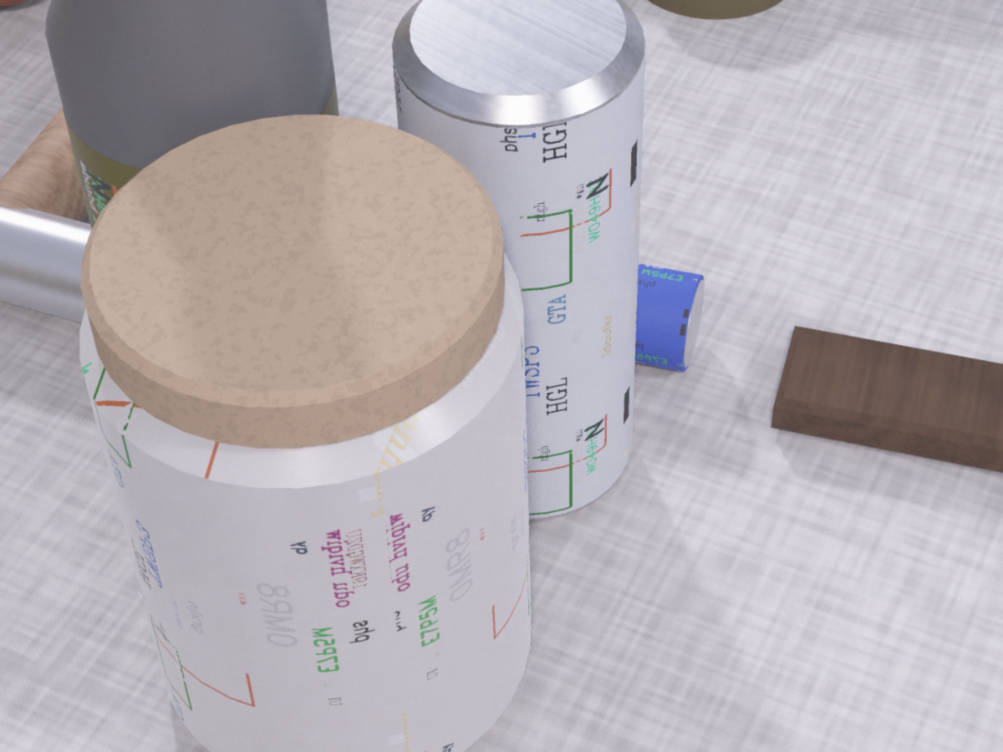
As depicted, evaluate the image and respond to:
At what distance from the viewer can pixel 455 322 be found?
0.358 metres

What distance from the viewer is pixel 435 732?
1.405 ft

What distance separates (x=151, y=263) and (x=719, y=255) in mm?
226

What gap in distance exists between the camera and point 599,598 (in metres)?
0.476

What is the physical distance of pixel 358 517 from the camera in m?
0.367

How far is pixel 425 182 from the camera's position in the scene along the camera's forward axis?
1.260 feet

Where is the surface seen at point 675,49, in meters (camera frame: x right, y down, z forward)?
(0.055, -0.102, 0.621)

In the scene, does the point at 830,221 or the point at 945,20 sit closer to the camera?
the point at 830,221

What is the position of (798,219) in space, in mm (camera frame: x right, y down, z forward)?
(85, -45, 566)

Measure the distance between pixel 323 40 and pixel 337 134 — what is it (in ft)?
0.109

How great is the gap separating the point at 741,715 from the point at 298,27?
0.602 feet

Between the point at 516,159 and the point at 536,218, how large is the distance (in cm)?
1.7

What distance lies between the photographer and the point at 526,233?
1.370 feet

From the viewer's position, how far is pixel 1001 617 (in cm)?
46.9

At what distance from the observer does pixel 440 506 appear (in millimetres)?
377

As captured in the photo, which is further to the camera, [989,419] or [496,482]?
[989,419]

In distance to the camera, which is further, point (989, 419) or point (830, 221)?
point (830, 221)
